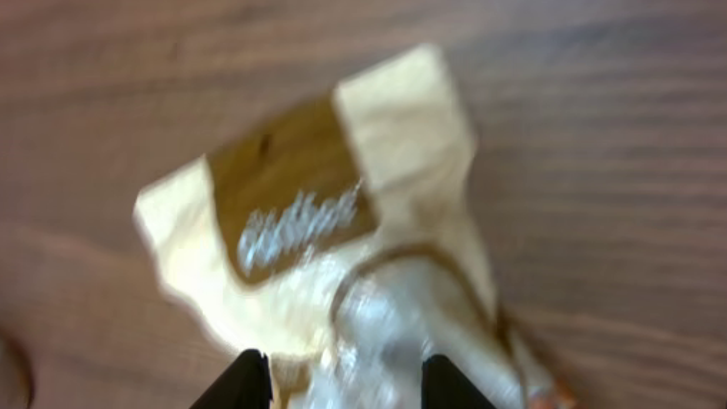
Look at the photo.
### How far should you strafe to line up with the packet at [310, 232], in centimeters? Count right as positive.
-1.9

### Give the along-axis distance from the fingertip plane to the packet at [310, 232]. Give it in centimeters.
9.7

